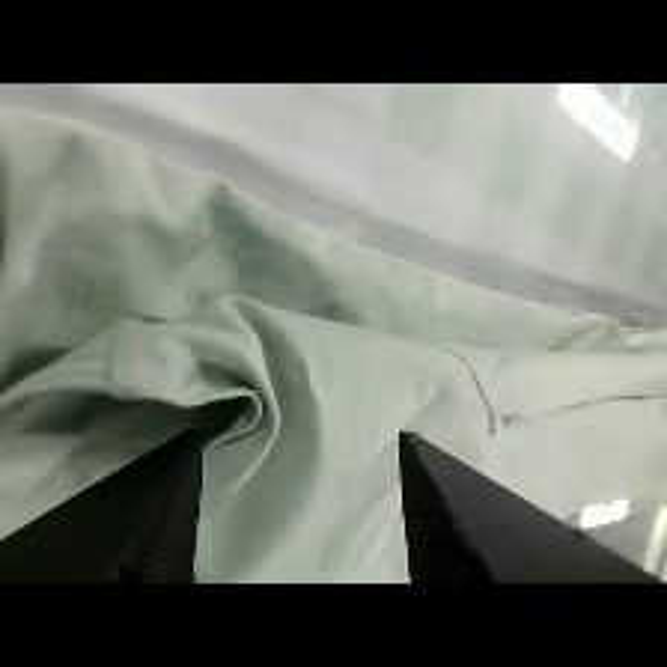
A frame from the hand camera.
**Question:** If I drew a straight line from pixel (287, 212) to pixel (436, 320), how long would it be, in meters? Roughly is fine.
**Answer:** Approx. 0.10 meters.

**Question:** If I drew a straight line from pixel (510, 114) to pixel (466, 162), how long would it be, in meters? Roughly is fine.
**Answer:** Approx. 0.04 meters.

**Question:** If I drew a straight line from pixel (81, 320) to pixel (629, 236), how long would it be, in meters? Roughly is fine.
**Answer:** Approx. 0.38 meters.

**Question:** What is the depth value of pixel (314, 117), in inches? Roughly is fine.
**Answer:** Approx. 9 inches.

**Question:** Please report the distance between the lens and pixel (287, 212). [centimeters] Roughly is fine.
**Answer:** Approx. 24 centimeters.

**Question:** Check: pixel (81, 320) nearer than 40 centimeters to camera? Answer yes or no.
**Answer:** Yes.

